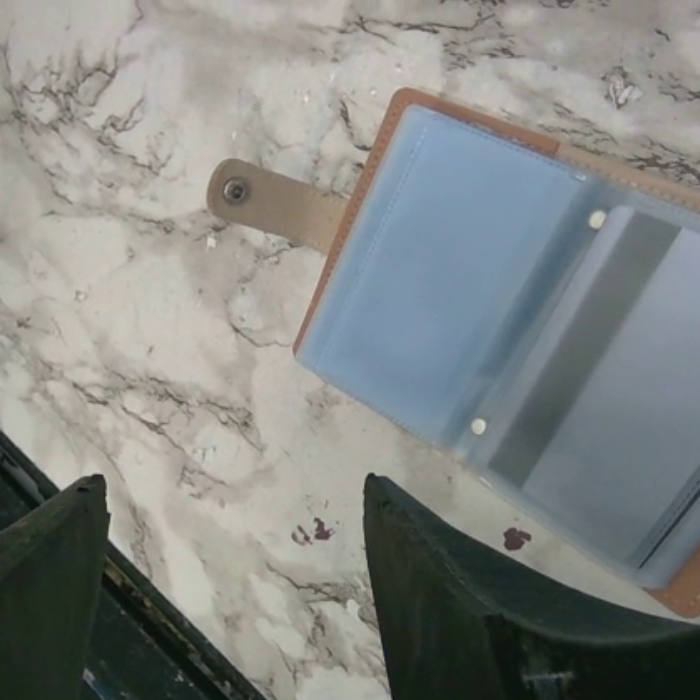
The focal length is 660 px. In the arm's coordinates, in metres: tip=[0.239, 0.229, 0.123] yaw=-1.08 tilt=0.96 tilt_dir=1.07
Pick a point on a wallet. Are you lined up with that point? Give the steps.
Wallet: at (567, 316)
Where the gripper would land if lowered straight down: (418, 434)
Error right in the image: about 0.047 m
Error up in the image: about 0.039 m
Image right, in the arm's axes = (cos(yaw), sin(yaw)) = (cos(-1.08), sin(-1.08)) = (0.471, -0.882)
Image up, in the arm's axes = (-sin(yaw), cos(yaw)) = (0.882, 0.471)
Move = error right * image right + error up * image up = 0.047 * (0.471, -0.882) + 0.039 * (0.882, 0.471) = (0.057, -0.023) m
Target = tip + move = (0.239, 0.229) + (0.057, -0.023) = (0.296, 0.206) m
Length of the move = sqrt(0.057^2 + (-0.023)^2) = 0.061 m
Lined up (within 0.02 m)? 0.061 >= 0.02, so no
